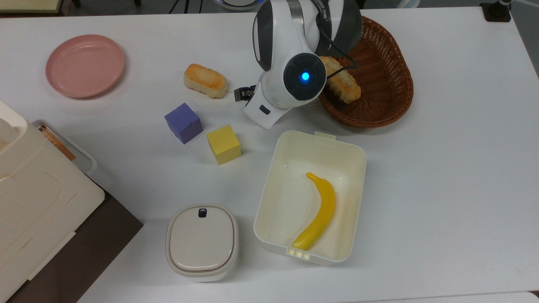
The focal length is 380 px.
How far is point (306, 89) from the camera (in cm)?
57.4
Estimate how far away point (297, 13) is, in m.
0.591
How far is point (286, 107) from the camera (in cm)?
70.1
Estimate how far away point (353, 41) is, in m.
0.624
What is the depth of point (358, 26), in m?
0.617
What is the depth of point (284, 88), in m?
0.573
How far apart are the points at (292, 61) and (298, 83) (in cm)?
3.4
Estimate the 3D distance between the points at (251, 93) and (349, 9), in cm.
27.8
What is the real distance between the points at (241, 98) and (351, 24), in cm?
28.7
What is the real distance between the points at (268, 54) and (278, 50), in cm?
2.4
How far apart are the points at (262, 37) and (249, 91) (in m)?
0.209
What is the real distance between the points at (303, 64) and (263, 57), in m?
0.079
